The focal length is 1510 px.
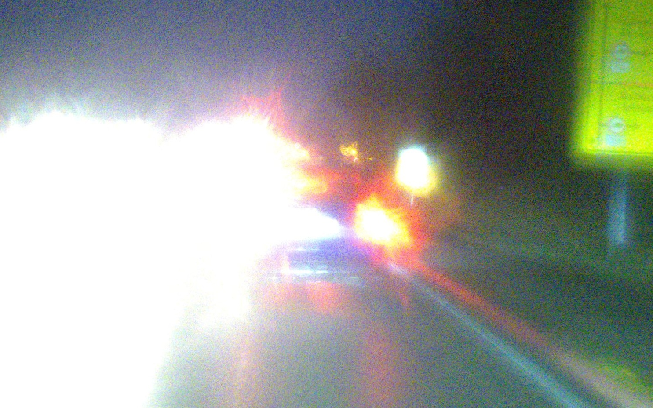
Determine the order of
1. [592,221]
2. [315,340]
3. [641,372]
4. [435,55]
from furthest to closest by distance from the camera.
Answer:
1. [435,55]
2. [592,221]
3. [315,340]
4. [641,372]

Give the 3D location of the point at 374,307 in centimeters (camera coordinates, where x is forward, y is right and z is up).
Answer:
(1682, 54, -115)

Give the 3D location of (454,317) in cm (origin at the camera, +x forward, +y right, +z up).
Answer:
(1680, 143, -126)

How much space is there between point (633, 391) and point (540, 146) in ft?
61.4

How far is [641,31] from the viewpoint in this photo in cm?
2847

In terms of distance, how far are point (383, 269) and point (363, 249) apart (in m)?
0.32

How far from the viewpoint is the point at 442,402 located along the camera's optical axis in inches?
408

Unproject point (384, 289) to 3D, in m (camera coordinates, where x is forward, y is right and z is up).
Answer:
(16.81, 0.64, -0.95)

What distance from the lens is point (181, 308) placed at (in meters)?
17.3

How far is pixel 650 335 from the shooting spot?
46.0 feet

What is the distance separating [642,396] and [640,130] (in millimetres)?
19045

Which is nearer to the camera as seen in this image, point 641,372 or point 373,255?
point 641,372

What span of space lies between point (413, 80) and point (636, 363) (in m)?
52.4

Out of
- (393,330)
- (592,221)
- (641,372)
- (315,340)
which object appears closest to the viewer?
(641,372)

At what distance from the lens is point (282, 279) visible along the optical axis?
1681cm

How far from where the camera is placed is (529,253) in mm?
29245

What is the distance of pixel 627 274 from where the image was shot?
23.1 m

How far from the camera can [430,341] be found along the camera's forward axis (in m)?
14.5

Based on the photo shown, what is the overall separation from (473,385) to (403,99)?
173 feet

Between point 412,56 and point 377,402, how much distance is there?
54.0 meters

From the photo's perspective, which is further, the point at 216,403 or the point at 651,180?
the point at 651,180

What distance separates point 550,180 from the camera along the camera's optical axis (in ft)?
94.2

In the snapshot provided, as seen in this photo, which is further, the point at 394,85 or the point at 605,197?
the point at 394,85
